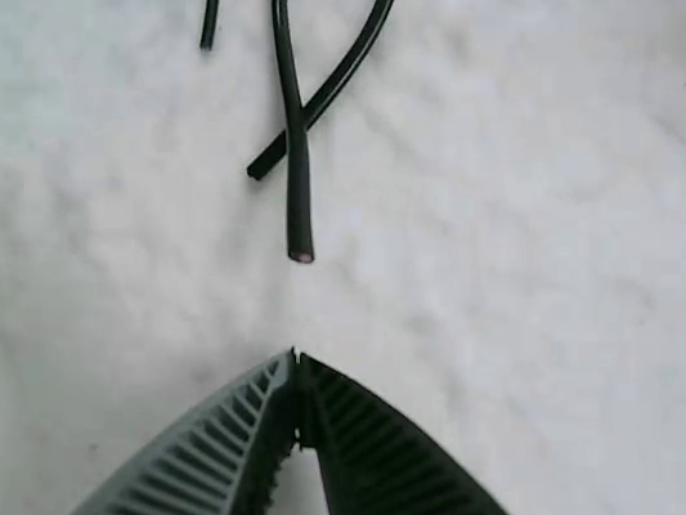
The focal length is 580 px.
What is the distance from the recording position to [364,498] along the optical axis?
0.093m

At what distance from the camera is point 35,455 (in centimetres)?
13.3

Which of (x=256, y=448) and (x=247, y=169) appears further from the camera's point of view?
(x=247, y=169)

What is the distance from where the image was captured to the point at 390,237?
0.424 ft

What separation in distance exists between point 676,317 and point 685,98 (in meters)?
0.046

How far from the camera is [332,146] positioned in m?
0.132

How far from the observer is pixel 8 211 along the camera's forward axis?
0.139 m

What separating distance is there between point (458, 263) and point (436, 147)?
2.6 centimetres

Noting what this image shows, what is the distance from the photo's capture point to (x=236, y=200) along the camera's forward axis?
0.133 m

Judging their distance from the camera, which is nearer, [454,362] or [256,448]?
[256,448]

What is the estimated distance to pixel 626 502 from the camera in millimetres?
122

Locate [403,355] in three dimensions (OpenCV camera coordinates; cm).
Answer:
(1.3, 2.1, 12.7)

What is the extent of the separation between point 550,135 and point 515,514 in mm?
80

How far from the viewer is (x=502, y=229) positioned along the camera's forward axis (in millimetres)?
127

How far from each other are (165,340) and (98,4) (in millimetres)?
84

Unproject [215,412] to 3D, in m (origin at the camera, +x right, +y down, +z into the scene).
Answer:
(-0.023, 0.028, 0.106)

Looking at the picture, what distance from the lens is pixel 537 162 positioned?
5.03 inches

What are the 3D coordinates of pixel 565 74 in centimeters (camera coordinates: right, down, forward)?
(4.8, -4.0, 12.9)

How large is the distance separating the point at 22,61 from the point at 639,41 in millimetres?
143

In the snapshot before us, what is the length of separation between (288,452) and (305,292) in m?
0.034
